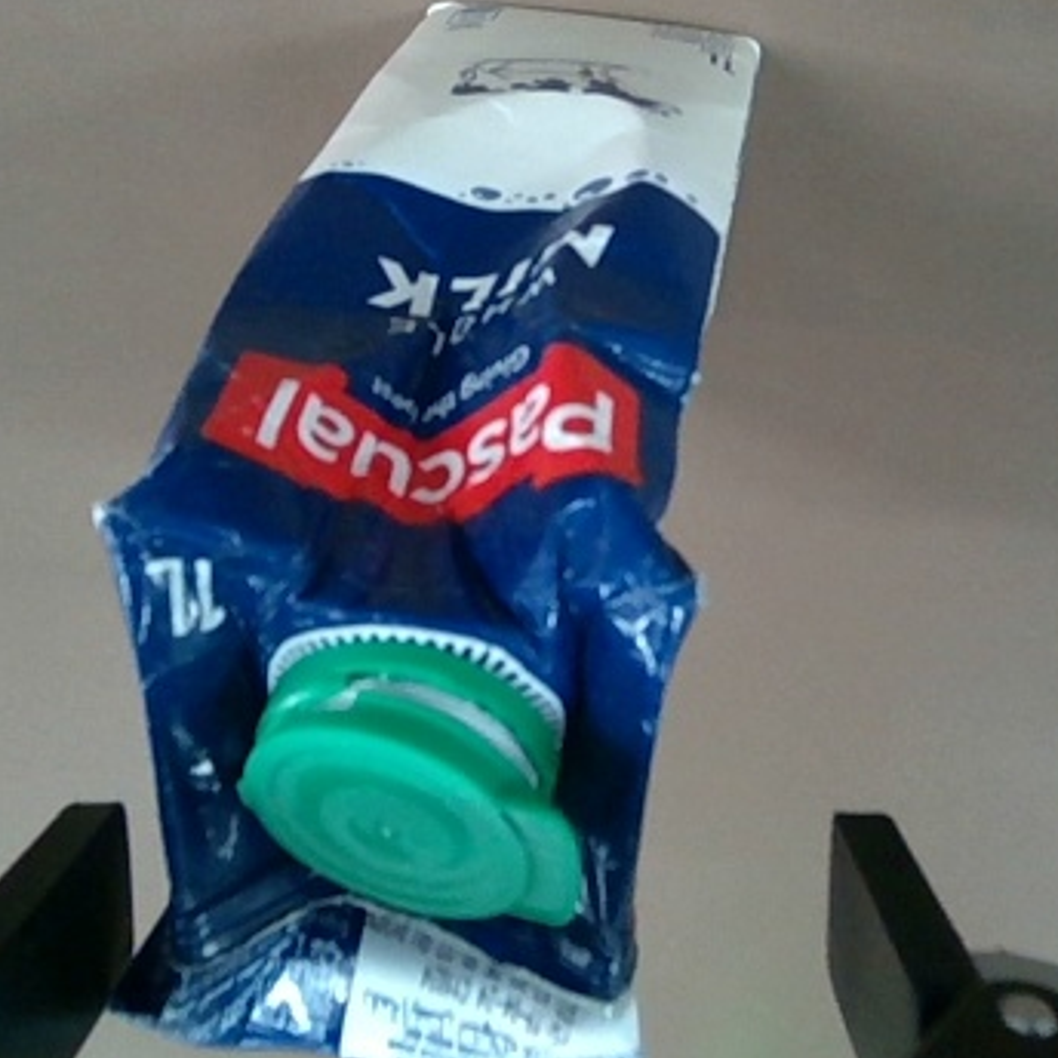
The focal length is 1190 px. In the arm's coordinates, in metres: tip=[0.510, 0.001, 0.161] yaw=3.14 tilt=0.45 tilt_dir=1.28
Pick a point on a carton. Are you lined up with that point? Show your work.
Carton: pixel (475, 465)
Where the gripper would land: (491, 840)
Gap right in the picture ≈ 0.000 m
Gap up in the picture ≈ 0.060 m
Picture right, in the arm's axes = (cos(yaw), sin(yaw)) = (cos(3.14), sin(3.14)) = (-1.000, 0.002)
Picture up, in the arm's axes = (-sin(yaw), cos(yaw)) = (-0.002, -1.000)
Move = gap right × picture right + gap up × picture up = 0.000 × (-1.000, 0.002) + 0.060 × (-0.002, -1.000) = (0.000, -0.060) m
New position = tip + move = (0.510, 0.001) + (0.000, -0.060) = (0.510, -0.059) m
Length of the move = √(0.000² + (-0.060)²) = 0.060 m
Lined up (within 0.02 m)? 0.060 ≥ 0.02, so no
